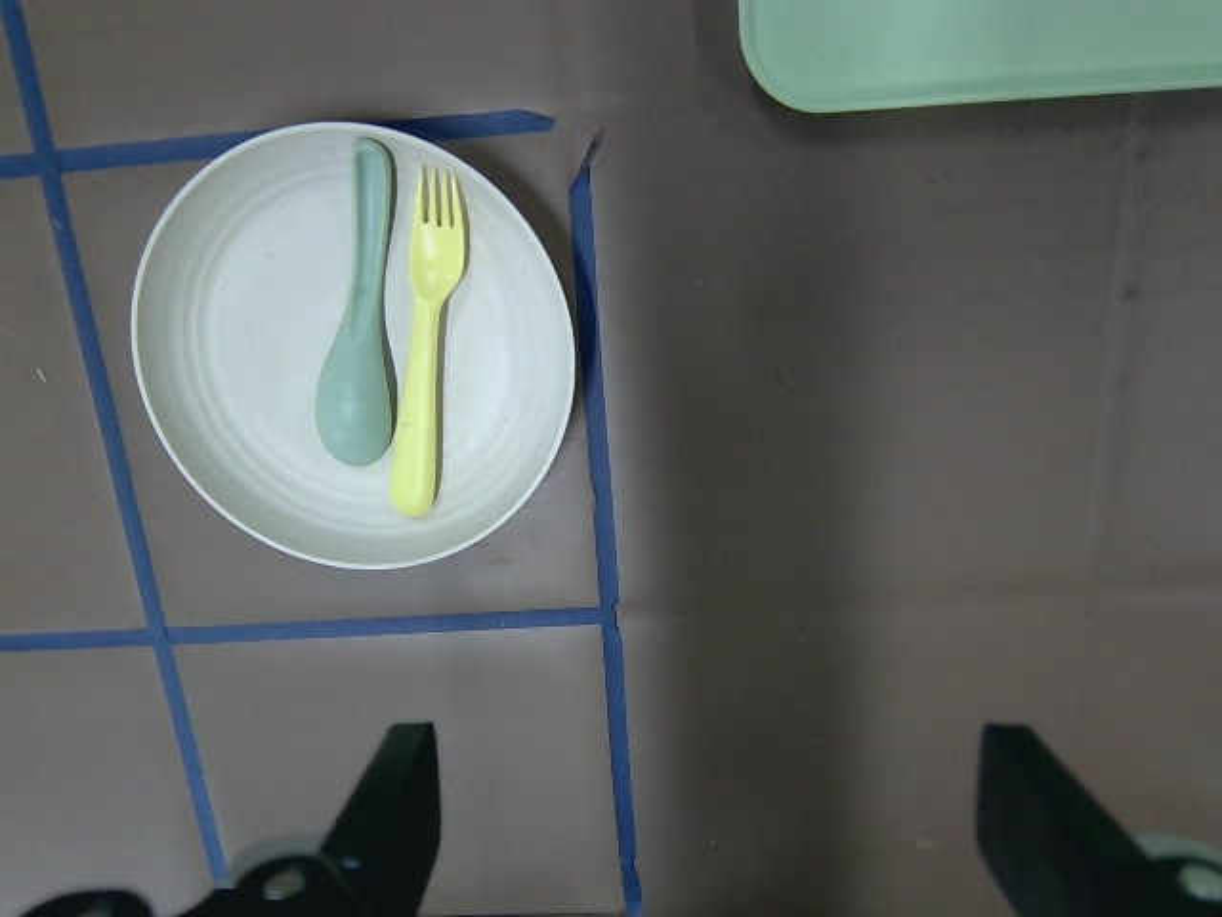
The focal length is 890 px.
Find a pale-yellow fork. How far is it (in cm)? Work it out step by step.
Location: (426, 363)
Edges: (414, 517), (446, 170)
Size in pixels = sqrt((446 - 414)**2 + (517 - 170)**2) = 348 px
Actual size ~ 16.3 cm
Depth = focal length * actual size / size in pixels = 890 * 16.3 / 348 = 41.7 cm
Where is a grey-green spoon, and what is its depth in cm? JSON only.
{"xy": [358, 325], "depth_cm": 41.2}
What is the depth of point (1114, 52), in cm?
37.1
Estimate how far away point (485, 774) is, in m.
0.500
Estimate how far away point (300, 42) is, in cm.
38.0
